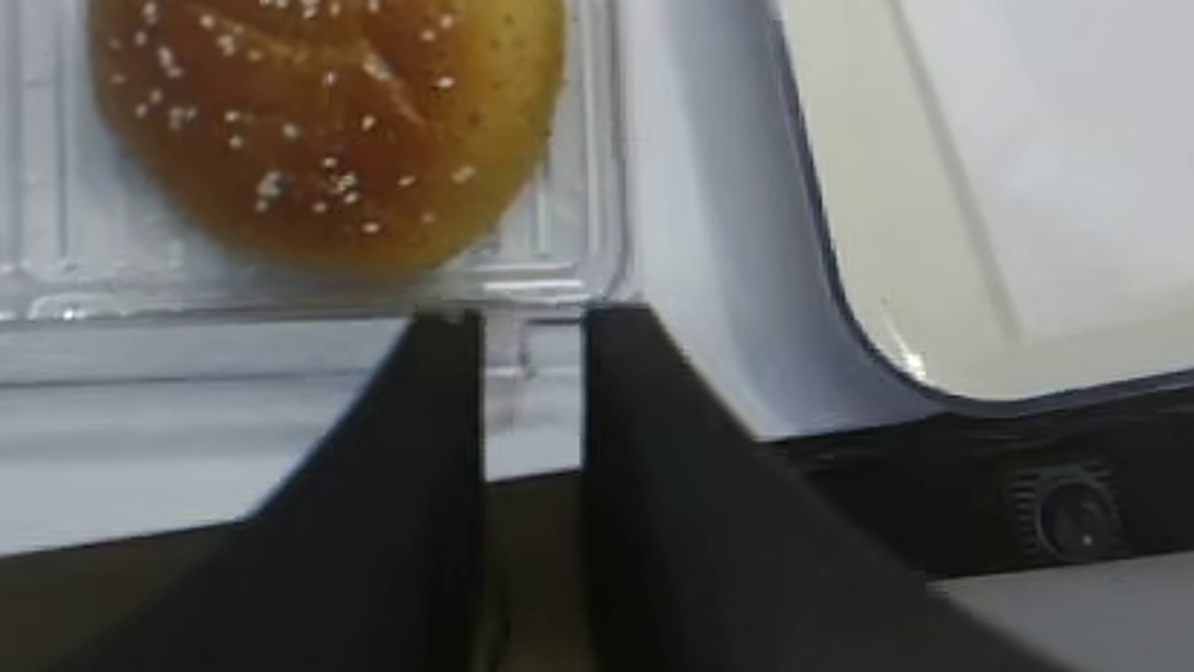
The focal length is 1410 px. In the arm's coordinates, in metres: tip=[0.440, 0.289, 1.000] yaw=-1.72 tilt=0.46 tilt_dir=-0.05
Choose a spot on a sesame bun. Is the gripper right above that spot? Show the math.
Sesame bun: at (327, 33)
Spot straight below the gripper: (551, 340)
Offset right in the image ≈ -0.039 m
Offset up in the image ≈ 0.057 m
Image right, in the arm's axes = (cos(yaw), sin(yaw)) = (cos(-1.72), sin(-1.72)) = (-0.149, -0.989)
Image up, in the arm's axes = (-sin(yaw), cos(yaw)) = (0.989, -0.149)
Move = offset right × image right + offset up × image up = -0.039 × (-0.149, -0.989) + 0.057 × (0.989, -0.149) = (0.062, 0.030) m
New position = tip + move = (0.440, 0.289) + (0.062, 0.030) = (0.502, 0.319) m
Length of the move = √(0.062² + 0.030²) = 0.069 m
Lined up (within 0.02 m)? 0.069 ≥ 0.02, so no
